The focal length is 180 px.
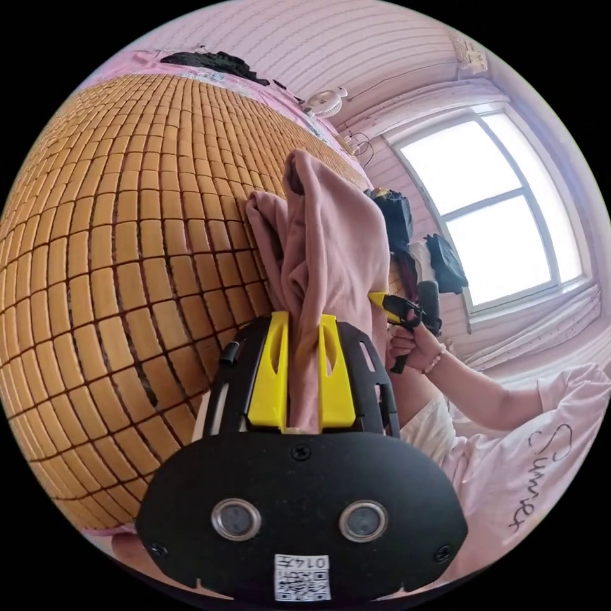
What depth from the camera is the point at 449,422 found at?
0.364 metres

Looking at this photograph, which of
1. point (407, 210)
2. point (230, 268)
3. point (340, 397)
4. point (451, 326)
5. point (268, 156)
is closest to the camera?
point (340, 397)

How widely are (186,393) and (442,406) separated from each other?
2.063ft

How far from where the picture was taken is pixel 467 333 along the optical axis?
1787 mm

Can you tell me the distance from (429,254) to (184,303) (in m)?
1.144

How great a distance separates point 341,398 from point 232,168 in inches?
15.69

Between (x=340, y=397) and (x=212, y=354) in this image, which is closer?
(x=340, y=397)

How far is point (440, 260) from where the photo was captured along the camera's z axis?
0.831m

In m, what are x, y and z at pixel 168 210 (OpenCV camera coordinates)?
(-0.175, -0.127, 0.163)

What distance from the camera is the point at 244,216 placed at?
256mm

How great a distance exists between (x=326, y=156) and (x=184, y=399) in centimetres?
111.8

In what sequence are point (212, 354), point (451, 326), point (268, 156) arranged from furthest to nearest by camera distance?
point (451, 326), point (268, 156), point (212, 354)

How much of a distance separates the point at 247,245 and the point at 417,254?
96.3 cm

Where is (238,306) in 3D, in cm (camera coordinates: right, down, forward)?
(-8.6, -0.7, 21.8)

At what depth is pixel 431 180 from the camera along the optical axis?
1.708 m

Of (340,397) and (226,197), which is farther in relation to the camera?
(226,197)

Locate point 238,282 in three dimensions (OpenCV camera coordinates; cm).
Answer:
(-9.1, -3.9, 22.6)

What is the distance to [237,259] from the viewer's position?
0.764 feet

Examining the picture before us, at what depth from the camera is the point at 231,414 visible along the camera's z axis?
0.060 meters

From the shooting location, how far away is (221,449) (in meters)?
0.044

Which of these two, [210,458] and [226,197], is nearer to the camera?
[210,458]

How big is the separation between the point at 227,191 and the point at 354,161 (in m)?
1.796

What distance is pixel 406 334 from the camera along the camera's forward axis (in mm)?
298
